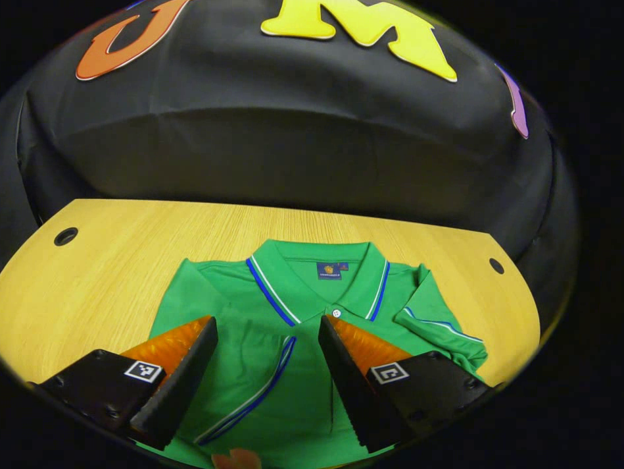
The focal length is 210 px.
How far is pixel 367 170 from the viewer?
30.4cm

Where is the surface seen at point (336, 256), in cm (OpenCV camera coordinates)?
(3.0, 3.0, 25.0)

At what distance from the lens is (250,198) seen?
32.7 cm

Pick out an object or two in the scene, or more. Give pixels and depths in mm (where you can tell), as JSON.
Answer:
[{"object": "green polo shirt", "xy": [314, 305], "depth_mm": 185}, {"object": "wooden table", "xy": [83, 286]}]

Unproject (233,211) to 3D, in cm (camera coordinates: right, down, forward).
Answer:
(-11.6, -4.0, 29.3)

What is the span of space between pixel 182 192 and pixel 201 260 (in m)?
0.186

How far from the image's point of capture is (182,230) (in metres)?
0.234

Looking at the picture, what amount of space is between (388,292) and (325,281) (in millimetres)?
72

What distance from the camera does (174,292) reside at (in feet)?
0.482

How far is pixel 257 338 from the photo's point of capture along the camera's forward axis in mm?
146

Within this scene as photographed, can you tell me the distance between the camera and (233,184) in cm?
30.6

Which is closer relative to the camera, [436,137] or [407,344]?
[407,344]

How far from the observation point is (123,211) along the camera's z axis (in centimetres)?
24.1

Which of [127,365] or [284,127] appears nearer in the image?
[127,365]

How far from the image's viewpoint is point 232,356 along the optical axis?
12.4 centimetres

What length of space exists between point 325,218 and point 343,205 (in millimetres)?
52

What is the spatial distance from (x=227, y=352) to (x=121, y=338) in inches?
3.81

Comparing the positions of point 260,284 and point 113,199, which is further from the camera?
point 113,199
